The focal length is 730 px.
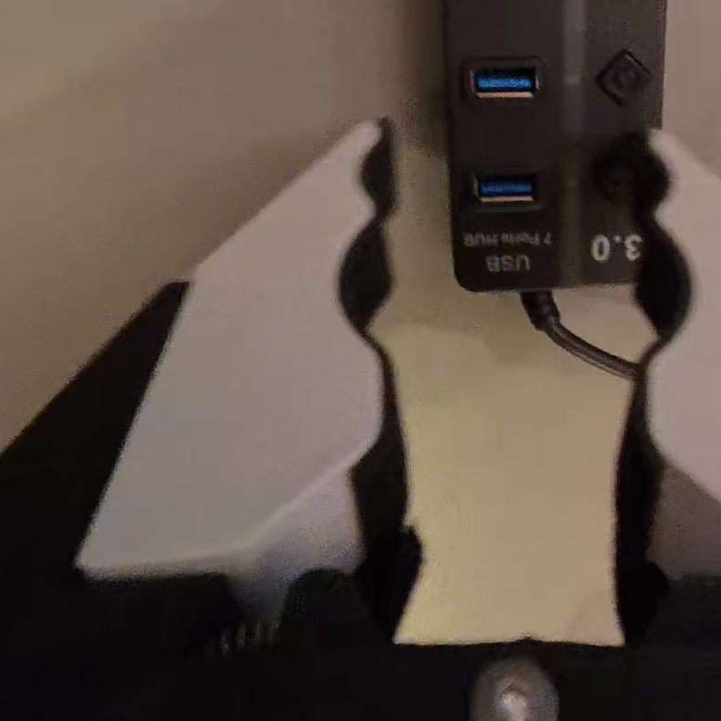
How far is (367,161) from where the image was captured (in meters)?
0.118

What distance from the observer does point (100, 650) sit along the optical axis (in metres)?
0.067

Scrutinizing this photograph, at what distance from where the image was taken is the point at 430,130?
0.164 meters

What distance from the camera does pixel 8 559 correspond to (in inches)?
2.93

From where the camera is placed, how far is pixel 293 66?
16.1 cm
